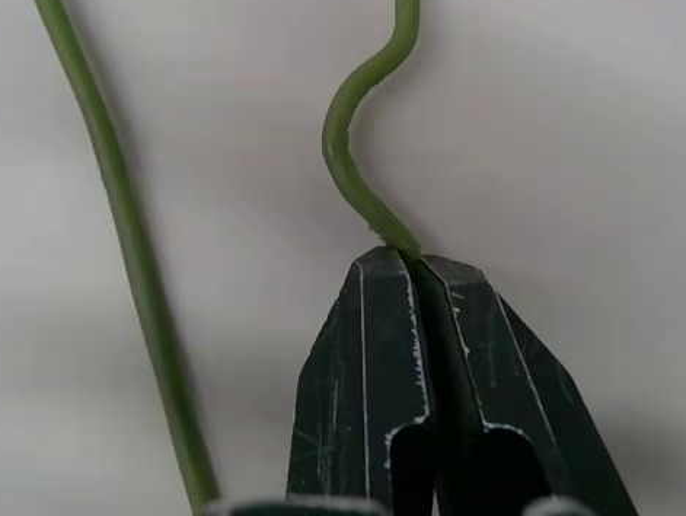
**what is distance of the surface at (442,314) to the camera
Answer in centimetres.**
That's 7.3 centimetres.

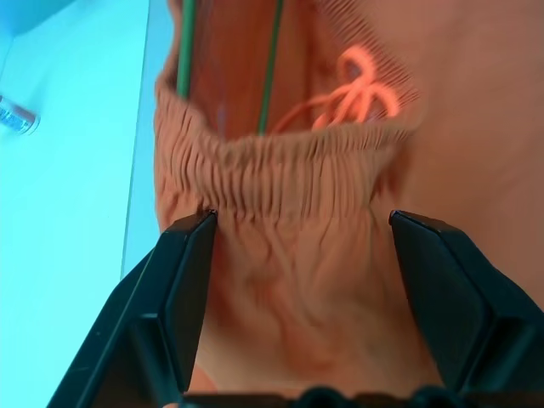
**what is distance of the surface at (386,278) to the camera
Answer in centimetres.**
That's 10.0 centimetres.

